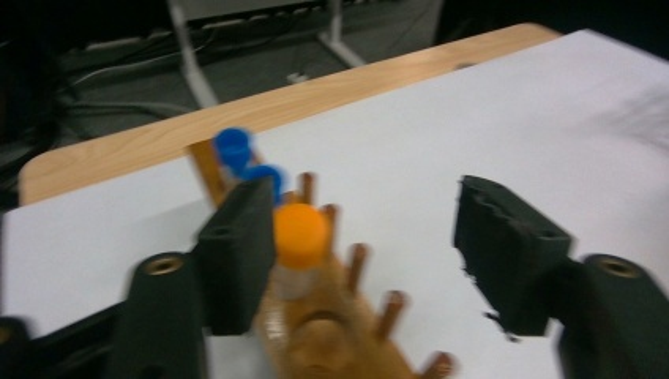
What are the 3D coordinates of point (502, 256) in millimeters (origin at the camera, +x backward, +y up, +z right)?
(-77, -15, 38)

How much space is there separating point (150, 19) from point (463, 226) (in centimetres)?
214.1

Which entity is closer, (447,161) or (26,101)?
(447,161)

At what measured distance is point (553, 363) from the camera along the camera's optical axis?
0.21 meters

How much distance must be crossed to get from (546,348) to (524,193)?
0.14 meters

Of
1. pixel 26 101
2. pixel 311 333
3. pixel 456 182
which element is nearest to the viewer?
pixel 311 333

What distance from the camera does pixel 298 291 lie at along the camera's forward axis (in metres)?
0.14

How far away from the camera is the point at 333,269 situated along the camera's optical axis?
9.00 inches

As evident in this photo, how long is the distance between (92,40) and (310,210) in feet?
6.92

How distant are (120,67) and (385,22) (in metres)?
1.49

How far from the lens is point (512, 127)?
37.5 centimetres

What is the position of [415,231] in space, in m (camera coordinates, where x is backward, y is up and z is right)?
(-0.271, -0.033, 0.065)

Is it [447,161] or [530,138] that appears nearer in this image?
[447,161]

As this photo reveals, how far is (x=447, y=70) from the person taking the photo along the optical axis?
49.7cm

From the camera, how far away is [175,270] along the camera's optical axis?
67 mm

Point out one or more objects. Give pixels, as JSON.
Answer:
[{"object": "orange-capped clear tube", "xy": [300, 243]}]

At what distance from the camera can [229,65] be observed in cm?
166.2

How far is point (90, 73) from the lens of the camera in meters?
1.54
